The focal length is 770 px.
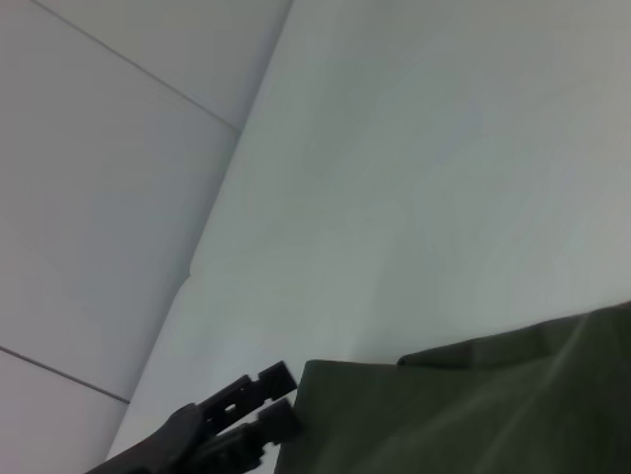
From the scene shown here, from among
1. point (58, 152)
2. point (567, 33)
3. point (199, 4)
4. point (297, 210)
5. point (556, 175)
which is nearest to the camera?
point (556, 175)

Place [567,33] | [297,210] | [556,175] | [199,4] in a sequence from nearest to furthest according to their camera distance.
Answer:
[556,175], [567,33], [297,210], [199,4]

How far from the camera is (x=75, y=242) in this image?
89.1cm

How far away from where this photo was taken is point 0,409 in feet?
2.68

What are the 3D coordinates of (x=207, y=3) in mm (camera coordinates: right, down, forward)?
(-145, -313, 1049)

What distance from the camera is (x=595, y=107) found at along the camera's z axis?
422 mm

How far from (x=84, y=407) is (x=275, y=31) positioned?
0.57 m

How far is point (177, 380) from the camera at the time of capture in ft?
2.54

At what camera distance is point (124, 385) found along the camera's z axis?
89.0 cm

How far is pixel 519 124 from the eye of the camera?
0.48 m

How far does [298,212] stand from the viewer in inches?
28.20

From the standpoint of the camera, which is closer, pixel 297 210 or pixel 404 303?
pixel 404 303

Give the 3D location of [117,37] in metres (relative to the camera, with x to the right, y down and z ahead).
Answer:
(-0.244, -0.247, 0.967)

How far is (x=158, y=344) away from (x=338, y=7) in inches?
17.69

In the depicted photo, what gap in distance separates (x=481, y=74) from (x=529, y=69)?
0.184 feet

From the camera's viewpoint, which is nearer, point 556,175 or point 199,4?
point 556,175

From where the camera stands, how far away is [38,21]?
91.4 cm

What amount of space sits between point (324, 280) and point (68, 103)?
1.556 feet

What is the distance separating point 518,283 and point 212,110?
69.6cm

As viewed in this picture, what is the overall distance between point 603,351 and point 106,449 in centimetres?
69.4

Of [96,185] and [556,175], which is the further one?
[96,185]

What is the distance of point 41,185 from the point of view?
88.1 cm

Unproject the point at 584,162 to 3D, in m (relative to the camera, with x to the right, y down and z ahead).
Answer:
(0.140, -0.039, 0.406)
